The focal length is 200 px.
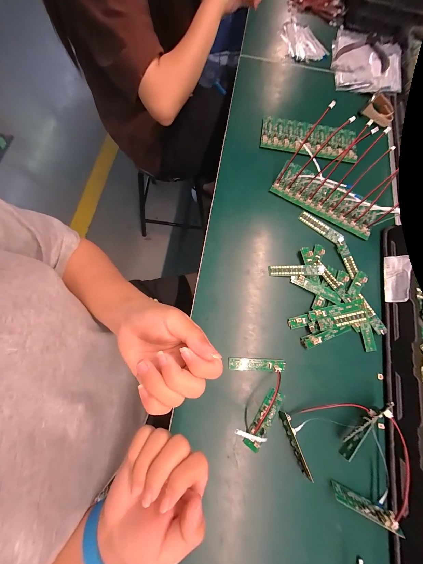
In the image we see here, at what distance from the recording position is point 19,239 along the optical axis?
0.217m

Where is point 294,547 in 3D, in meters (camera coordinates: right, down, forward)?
(0.103, 0.329, 0.252)

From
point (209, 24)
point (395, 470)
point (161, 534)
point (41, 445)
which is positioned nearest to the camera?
point (161, 534)

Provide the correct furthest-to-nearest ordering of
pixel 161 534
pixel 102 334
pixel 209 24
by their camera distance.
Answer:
pixel 209 24 → pixel 102 334 → pixel 161 534

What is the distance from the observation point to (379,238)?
1.220ft

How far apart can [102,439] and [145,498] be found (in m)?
0.105

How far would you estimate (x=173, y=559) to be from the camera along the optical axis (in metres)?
0.145

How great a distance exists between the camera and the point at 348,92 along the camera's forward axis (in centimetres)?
47.1

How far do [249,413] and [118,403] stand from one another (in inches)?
7.19

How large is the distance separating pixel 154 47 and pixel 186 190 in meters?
0.893

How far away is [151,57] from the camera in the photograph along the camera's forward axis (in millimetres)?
338

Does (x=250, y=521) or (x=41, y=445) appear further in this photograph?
(x=250, y=521)

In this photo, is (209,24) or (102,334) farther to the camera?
(209,24)

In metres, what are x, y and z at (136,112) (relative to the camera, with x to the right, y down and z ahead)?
(-0.174, -0.394, 0.473)

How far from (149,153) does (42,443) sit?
67.1 cm

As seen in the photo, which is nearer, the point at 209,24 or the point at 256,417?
the point at 256,417

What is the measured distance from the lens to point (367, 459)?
0.277 metres

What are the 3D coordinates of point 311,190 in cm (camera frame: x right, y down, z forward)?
(18.7, -17.1, 37.9)

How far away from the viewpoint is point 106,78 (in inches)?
15.86

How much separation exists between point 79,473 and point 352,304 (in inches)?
16.03

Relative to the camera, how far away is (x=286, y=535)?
0.839ft

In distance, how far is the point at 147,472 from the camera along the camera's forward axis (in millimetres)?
165

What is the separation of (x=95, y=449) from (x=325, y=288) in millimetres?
377
